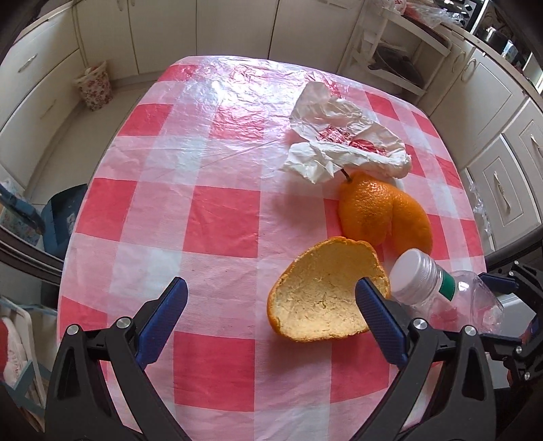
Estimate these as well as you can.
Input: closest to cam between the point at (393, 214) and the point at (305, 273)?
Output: point at (305, 273)
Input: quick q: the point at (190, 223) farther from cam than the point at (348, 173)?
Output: No
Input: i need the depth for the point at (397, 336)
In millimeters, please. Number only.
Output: 62
